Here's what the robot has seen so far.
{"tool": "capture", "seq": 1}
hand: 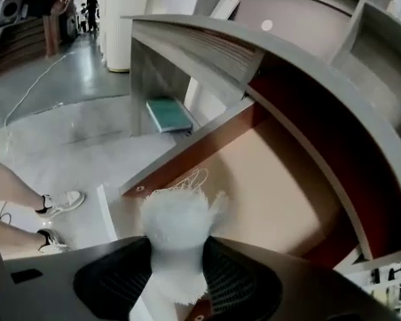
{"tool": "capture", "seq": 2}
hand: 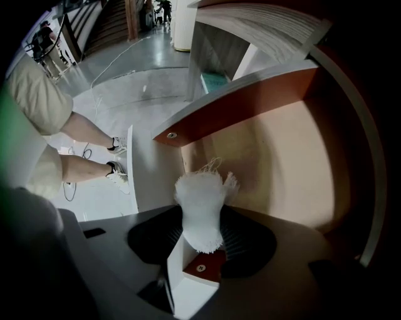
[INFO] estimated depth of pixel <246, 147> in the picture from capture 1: 19 cm.
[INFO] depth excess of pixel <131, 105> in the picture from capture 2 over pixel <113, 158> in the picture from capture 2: 14 cm.
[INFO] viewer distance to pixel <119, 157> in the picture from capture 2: 53 cm.
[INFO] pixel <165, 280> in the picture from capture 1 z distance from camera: 8 cm.
